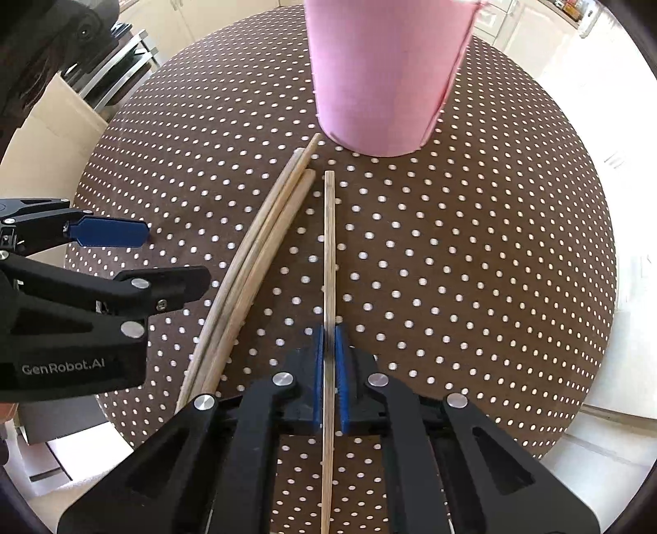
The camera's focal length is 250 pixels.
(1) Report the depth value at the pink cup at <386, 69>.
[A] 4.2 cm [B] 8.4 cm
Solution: B
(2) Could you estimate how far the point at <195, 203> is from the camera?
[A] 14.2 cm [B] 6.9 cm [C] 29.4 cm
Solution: A
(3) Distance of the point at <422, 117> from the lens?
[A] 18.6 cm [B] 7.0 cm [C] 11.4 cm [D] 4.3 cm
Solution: C
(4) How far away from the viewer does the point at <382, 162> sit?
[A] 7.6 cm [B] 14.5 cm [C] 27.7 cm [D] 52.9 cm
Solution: B
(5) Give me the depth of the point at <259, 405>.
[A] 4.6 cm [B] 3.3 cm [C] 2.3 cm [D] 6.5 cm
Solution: D
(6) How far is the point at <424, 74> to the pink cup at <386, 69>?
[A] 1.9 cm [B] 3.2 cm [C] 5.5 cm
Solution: A
